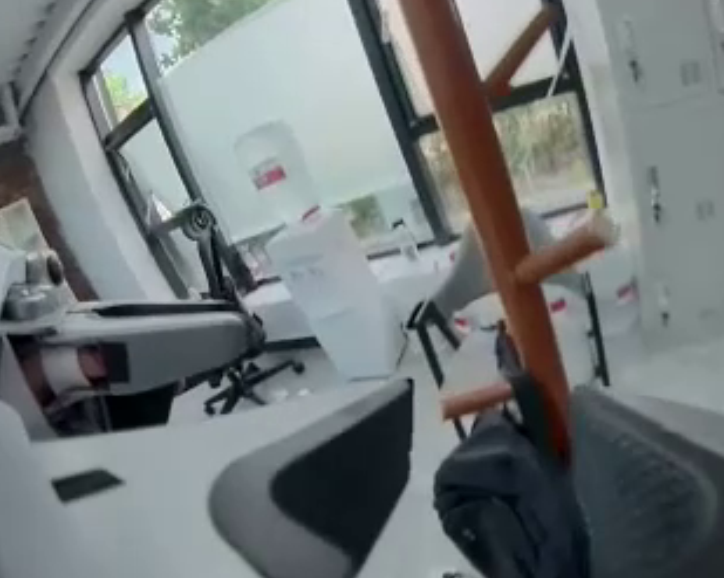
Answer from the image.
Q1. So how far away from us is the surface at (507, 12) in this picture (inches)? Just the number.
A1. 47.6

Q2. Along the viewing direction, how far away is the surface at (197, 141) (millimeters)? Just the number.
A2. 2411

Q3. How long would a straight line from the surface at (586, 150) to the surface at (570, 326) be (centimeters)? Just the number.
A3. 103.7

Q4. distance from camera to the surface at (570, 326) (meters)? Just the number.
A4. 0.939

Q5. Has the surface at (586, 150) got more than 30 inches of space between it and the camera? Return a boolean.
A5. true

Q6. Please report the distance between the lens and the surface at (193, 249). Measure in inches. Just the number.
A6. 125.6

